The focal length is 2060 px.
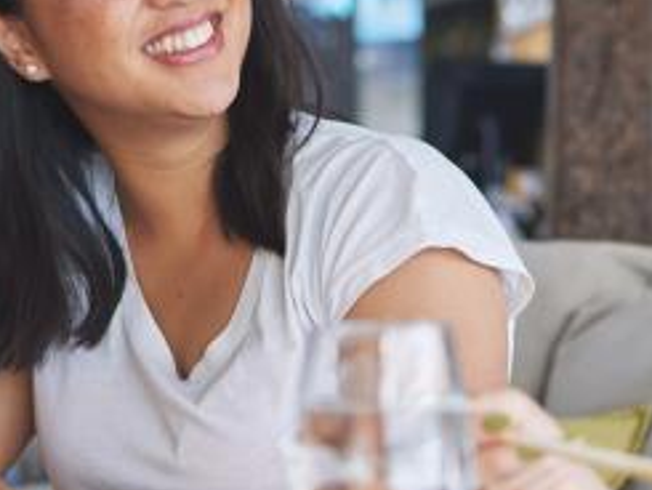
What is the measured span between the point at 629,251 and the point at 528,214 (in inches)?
90.2

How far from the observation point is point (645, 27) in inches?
161

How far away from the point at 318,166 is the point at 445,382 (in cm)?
133

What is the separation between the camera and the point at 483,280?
225 centimetres

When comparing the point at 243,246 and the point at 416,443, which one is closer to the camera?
the point at 416,443

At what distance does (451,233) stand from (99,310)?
1.44ft

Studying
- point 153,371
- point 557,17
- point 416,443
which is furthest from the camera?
point 557,17

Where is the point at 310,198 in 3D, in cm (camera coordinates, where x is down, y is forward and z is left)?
(-5, 233, 2)

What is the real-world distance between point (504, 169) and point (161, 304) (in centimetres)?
380

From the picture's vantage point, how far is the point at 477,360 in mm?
2167

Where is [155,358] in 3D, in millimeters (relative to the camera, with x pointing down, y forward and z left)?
(127, 2344, 191)

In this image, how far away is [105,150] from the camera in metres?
2.55

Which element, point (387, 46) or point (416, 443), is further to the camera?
point (387, 46)

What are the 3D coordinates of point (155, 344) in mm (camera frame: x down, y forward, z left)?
(113, 2355, 191)

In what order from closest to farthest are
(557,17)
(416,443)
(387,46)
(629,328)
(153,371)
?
(416,443), (153,371), (629,328), (557,17), (387,46)

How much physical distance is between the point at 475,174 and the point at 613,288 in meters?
2.24

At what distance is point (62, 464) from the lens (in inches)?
95.5

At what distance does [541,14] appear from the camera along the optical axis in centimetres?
837

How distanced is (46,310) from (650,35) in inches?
78.0

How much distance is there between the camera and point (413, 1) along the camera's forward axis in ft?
36.8

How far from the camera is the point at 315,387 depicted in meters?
1.06

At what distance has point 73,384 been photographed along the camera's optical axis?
2.41m

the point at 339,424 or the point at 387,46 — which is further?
the point at 387,46
